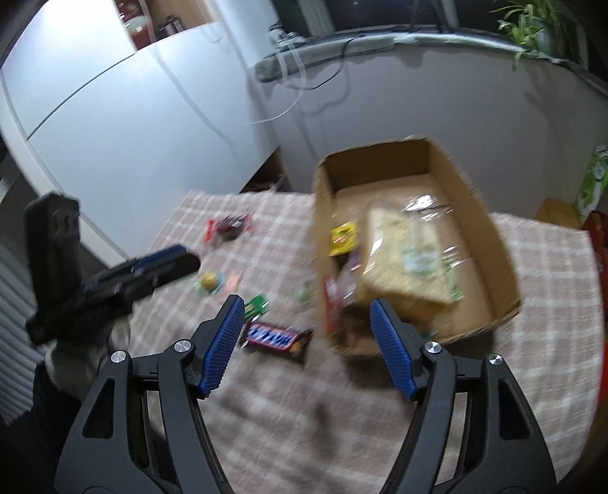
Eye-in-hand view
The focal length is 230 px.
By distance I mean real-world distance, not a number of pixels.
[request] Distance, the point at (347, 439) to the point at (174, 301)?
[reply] 0.299 m.
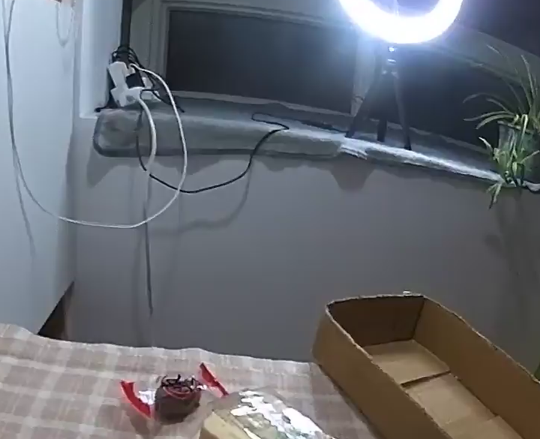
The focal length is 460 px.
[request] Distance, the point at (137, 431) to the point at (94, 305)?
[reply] 0.567 m.
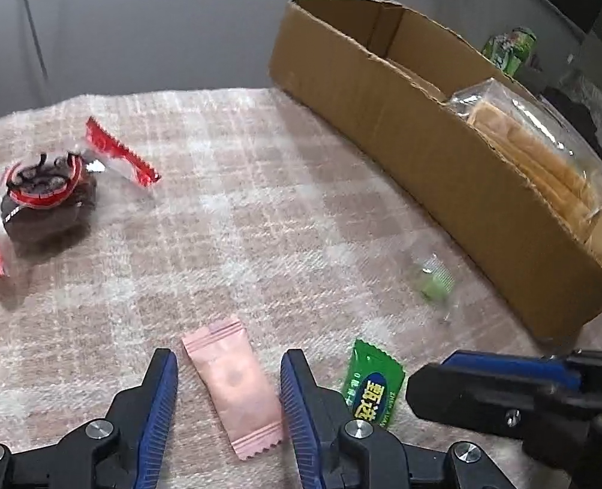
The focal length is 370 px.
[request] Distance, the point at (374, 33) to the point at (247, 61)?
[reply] 0.380 m.
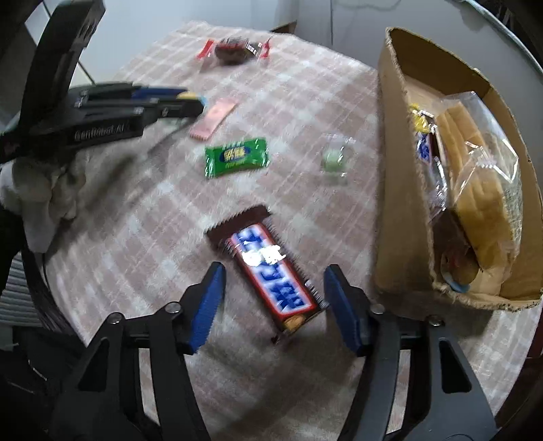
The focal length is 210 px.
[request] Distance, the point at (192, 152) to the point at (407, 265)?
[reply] 0.159 m.
